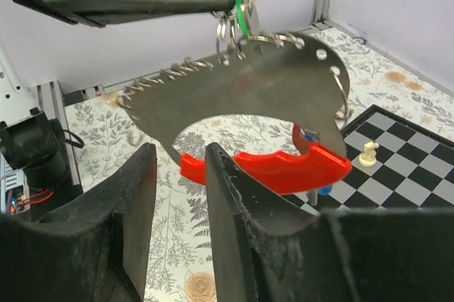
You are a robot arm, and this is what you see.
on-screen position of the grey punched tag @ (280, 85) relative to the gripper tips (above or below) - above
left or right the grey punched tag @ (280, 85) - right
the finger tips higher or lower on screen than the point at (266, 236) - higher
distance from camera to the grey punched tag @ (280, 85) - 15.7 centimeters
